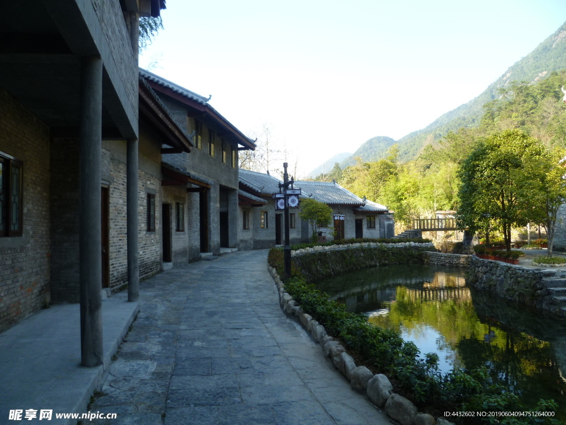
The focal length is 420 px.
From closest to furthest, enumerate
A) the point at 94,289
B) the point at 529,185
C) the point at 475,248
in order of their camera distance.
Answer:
the point at 94,289 < the point at 529,185 < the point at 475,248

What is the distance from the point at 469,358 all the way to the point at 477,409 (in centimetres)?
521

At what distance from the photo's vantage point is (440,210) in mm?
36969

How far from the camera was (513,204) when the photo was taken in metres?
17.0

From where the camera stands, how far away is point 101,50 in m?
3.95

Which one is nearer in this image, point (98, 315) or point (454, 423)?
point (454, 423)

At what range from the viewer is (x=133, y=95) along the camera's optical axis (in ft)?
21.8

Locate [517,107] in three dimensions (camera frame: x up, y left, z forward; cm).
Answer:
(1308, -2909, 5200)

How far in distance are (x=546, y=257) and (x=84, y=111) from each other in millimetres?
15832

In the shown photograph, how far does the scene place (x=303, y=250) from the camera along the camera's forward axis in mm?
18344

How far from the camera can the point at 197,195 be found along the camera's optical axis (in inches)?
634

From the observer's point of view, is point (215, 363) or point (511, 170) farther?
point (511, 170)

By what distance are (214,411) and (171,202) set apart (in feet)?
34.2

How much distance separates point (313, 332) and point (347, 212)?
24.6 m

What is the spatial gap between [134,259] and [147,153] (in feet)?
14.7

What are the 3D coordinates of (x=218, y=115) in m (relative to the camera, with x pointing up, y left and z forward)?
(3.75, 2.49, 16.17)

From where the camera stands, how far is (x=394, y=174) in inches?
1943

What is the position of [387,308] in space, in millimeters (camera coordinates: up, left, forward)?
(-2855, -3102, 12461)

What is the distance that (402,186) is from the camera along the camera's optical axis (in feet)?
135

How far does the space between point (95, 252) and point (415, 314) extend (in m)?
9.66

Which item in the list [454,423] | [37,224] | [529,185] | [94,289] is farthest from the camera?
[529,185]

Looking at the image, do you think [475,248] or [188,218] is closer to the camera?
[188,218]

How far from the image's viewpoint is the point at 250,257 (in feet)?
56.6
